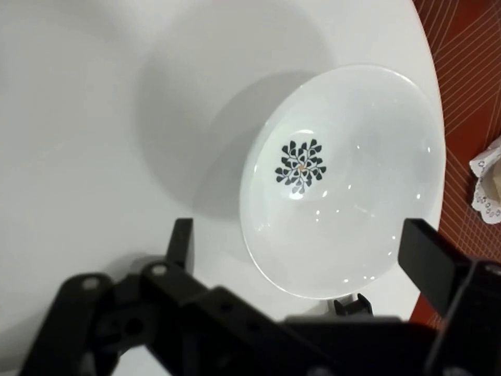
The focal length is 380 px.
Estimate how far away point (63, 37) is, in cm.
21.0
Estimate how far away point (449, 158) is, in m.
0.72
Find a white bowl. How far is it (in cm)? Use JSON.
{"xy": [344, 165], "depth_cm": 30.0}
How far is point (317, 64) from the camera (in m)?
0.27
